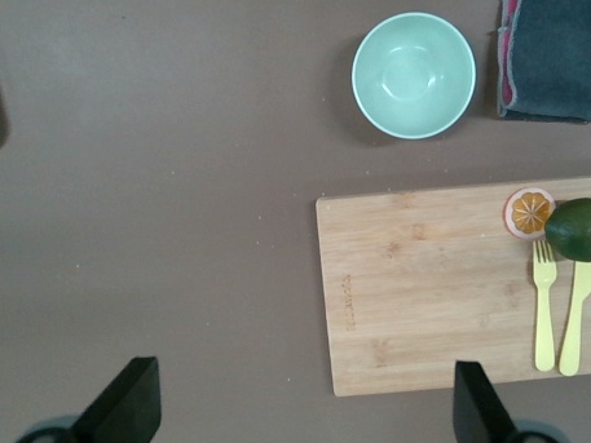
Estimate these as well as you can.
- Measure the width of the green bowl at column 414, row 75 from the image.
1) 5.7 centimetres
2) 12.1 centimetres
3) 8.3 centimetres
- 2)
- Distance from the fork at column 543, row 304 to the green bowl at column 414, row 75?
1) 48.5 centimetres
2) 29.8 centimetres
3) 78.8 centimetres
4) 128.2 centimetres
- 2)
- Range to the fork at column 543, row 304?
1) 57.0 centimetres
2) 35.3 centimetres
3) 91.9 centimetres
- 1)
